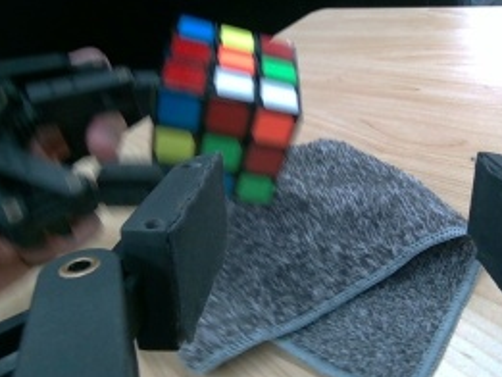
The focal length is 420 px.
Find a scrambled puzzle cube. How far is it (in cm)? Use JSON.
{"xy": [229, 97], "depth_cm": 17.9}
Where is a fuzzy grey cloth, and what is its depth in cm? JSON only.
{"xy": [345, 279], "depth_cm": 21.8}
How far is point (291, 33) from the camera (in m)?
0.618
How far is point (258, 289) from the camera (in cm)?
21.8
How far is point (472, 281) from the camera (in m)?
0.213
